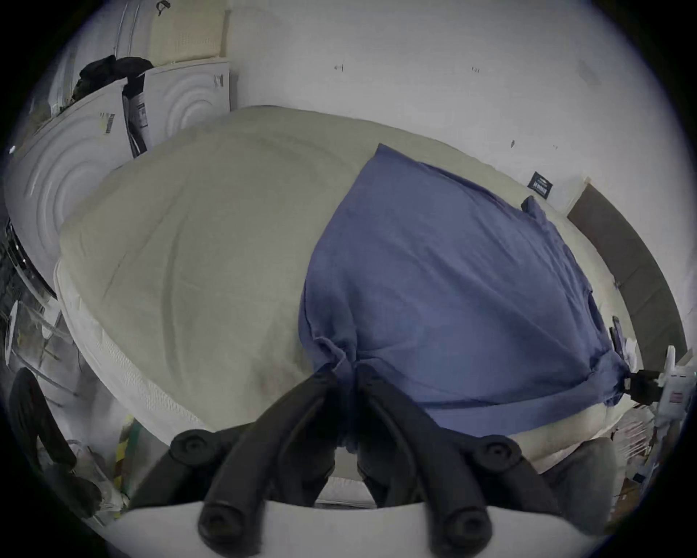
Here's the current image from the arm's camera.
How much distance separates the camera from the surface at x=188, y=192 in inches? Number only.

9.1

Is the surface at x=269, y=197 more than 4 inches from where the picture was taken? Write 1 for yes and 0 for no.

1

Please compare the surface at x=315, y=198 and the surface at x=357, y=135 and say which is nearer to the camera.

surface at x=315, y=198

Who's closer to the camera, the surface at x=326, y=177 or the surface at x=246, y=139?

surface at x=326, y=177

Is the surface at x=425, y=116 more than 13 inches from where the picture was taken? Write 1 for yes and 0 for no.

1

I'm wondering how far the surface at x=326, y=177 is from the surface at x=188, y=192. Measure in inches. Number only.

8.6

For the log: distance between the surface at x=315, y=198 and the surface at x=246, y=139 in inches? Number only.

13.3

